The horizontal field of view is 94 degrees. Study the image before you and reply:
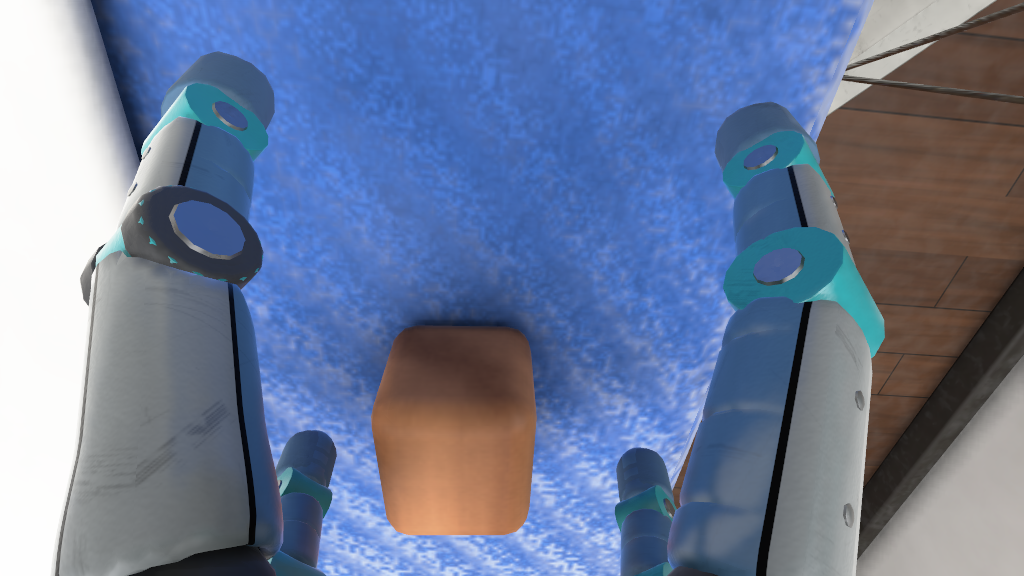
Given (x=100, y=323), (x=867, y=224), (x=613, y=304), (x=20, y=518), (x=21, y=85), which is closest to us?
(x=100, y=323)

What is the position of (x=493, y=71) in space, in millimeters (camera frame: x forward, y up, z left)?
(121, 54, 5)

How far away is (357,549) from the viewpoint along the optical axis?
0.738 ft

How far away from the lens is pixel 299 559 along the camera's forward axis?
0.11 metres

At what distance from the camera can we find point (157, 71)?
0.392 feet

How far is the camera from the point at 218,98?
7.9cm

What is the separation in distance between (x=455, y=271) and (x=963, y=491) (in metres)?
1.60

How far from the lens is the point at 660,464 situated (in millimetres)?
147

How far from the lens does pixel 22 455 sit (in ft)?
0.55

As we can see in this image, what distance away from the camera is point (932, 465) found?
1.23 meters

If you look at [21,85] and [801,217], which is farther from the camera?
[21,85]

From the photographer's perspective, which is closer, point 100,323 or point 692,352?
point 100,323

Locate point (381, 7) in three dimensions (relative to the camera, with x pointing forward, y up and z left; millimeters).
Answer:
(113, 66, 31)

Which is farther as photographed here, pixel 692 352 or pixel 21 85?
pixel 692 352

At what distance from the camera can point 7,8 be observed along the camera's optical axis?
3.90 inches

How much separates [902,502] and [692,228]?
1.64 metres

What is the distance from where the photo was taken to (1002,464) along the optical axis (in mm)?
1092

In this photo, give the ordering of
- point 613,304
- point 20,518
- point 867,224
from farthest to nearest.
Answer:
1. point 867,224
2. point 20,518
3. point 613,304

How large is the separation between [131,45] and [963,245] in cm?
134.7

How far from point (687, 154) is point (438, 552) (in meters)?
0.20

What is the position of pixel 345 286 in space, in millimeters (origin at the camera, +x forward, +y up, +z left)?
(152, 0, 53)

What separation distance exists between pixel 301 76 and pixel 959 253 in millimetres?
1321

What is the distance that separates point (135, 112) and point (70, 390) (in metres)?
0.09
